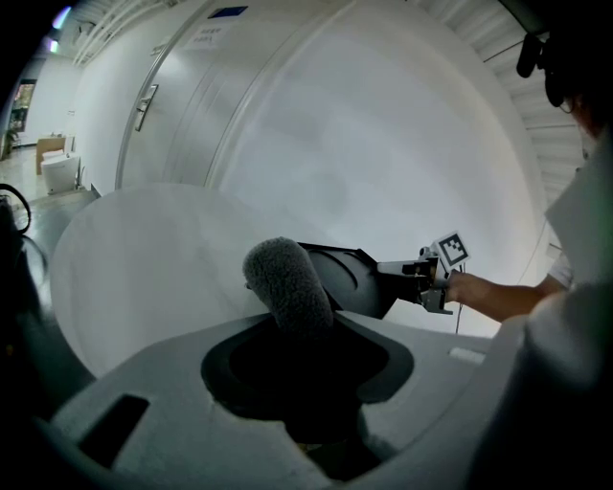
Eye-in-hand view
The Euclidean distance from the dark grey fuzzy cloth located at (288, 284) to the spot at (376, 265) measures 26.4cm.
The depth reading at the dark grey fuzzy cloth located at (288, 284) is 8.9cm.
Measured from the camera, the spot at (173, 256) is 15.8cm away.
